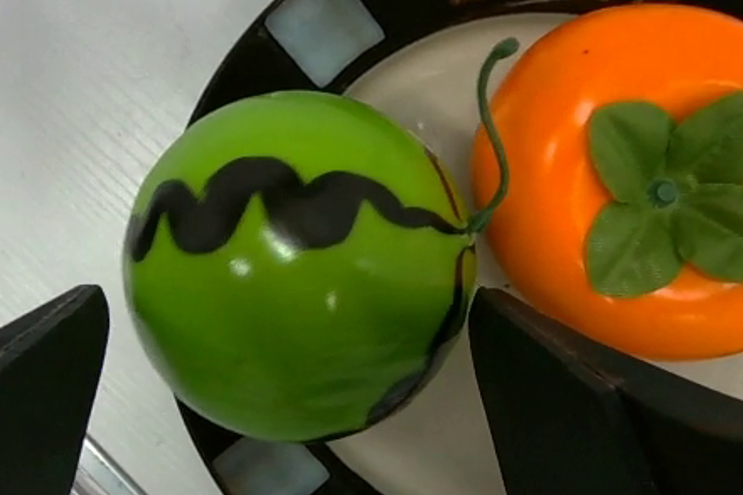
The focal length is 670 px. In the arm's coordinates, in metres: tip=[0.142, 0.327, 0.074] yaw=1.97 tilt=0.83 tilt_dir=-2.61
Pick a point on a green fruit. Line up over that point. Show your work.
Green fruit: at (275, 314)
Going straight down, the gripper lands at: (285, 300)
Gap right in the image: about 0.003 m
Gap up in the image: about 0.003 m
Image right, in the arm's axes = (cos(yaw), sin(yaw)) = (cos(1.97), sin(1.97)) = (-0.389, 0.921)
Image up, in the arm's axes = (-sin(yaw), cos(yaw)) = (-0.921, -0.389)
Move = gap right * image right + gap up * image up = 0.003 * (-0.389, 0.921) + 0.003 * (-0.921, -0.389) = (-0.004, 0.002) m
Target = tip + move = (0.142, 0.327) + (-0.004, 0.002) = (0.138, 0.329) m
Distance to move = sqrt((-0.004)^2 + 0.002^2) = 0.004 m
Lined up before moving (within 0.02 m)? 0.004 < 0.02, so yes
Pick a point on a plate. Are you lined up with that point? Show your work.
Plate: at (317, 22)
Going straight down, the gripper lands at: (285, 300)
Gap right in the image: about 0.002 m
Gap up in the image: about 0.073 m
Image right, in the arm's axes = (cos(yaw), sin(yaw)) = (cos(1.97), sin(1.97)) = (-0.389, 0.921)
Image up, in the arm's axes = (-sin(yaw), cos(yaw)) = (-0.921, -0.389)
Move = gap right * image right + gap up * image up = 0.002 * (-0.389, 0.921) + 0.073 * (-0.921, -0.389) = (-0.068, -0.027) m
Target = tip + move = (0.142, 0.327) + (-0.068, -0.027) = (0.074, 0.300) m
Distance to move = sqrt((-0.068)^2 + (-0.027)^2) = 0.073 m
Lined up (within 0.02 m)? 0.073 >= 0.02, so no
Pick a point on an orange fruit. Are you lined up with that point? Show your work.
Orange fruit: at (629, 295)
Going straight down, the gripper lands at: (285, 300)
Gap right in the image: about 0.074 m
Gap up in the image: about 0.001 m
Image right, in the arm's axes = (cos(yaw), sin(yaw)) = (cos(1.97), sin(1.97)) = (-0.389, 0.921)
Image up, in the arm's axes = (-sin(yaw), cos(yaw)) = (-0.921, -0.389)
Move = gap right * image right + gap up * image up = 0.074 * (-0.389, 0.921) + 0.001 * (-0.921, -0.389) = (-0.030, 0.068) m
Target = tip + move = (0.142, 0.327) + (-0.030, 0.068) = (0.112, 0.395) m
Distance to move = sqrt((-0.030)^2 + 0.068^2) = 0.074 m
Lined up (within 0.02 m)? 0.074 >= 0.02, so no
